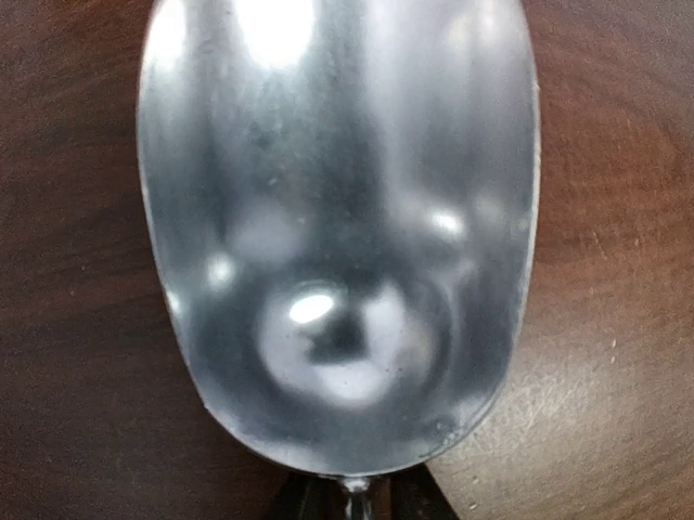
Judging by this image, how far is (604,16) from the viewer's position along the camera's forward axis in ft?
0.360

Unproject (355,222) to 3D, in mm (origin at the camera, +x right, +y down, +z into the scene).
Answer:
(0, -12, 88)

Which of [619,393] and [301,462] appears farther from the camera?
[619,393]

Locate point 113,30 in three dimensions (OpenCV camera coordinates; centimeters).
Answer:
(-8.7, -8.6, 9.1)

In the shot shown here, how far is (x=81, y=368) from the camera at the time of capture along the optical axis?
89mm

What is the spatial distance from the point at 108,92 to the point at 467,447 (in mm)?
161

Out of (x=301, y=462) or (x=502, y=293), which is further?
(x=502, y=293)

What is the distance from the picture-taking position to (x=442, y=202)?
9.2 cm

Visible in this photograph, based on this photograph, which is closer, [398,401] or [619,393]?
[398,401]

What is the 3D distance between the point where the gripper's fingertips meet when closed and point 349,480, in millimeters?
18

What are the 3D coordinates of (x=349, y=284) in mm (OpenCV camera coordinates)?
(-2, 3, 88)

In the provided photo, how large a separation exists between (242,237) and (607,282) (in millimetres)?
116

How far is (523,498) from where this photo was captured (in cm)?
10.0

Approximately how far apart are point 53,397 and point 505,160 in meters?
0.163

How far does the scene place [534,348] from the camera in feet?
0.333

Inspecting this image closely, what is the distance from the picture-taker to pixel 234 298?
0.086 metres

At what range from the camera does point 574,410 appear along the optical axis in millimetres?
103

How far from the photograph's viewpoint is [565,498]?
10.2cm

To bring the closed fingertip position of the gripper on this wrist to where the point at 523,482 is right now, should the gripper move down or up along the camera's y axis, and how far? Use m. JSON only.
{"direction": "down", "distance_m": 0.019}

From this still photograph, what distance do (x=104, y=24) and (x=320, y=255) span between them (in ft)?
0.397

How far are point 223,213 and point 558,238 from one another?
9.8 centimetres

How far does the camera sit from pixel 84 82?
0.090 m

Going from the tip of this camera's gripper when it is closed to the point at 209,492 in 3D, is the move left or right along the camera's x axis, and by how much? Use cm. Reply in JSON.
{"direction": "left", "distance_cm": 4.6}

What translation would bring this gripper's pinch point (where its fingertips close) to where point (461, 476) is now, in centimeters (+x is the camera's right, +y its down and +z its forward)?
(3.2, 1.1, 0.5)
